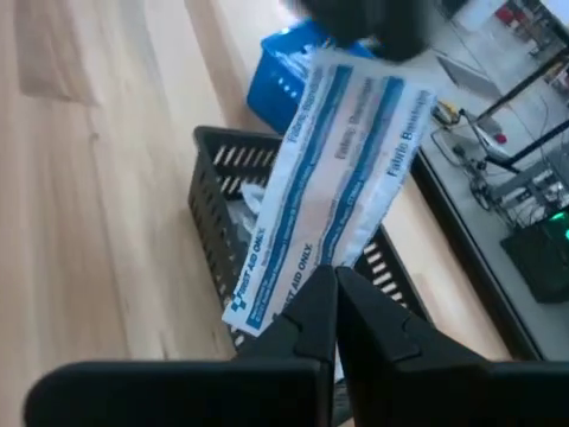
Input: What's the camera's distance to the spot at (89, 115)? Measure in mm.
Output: 233 mm
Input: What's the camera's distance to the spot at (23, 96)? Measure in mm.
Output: 217 mm
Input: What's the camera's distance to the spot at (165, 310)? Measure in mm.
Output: 193 mm
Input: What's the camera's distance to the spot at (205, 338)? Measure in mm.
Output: 196 mm
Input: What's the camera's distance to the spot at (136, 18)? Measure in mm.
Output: 310 mm
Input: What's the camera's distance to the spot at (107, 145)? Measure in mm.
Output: 229 mm
